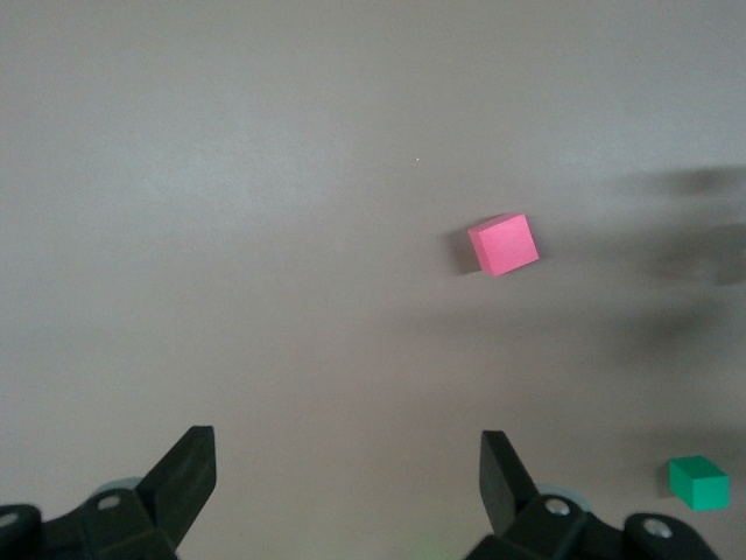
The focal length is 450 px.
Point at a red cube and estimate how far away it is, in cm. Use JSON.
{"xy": [504, 244], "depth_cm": 54.7}
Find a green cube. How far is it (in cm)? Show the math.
Pixel: (697, 482)
Edge pixels: (698, 456), (698, 510)
Size in the image = 510 - 456 = 54 px
Physical size ~ 7.4 cm
Distance from the camera = focal length * physical size / size in the image = 450 * 7.4 / 54 = 61.7 cm
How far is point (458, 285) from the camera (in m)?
0.616
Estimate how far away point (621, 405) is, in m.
0.650
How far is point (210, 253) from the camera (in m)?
0.605
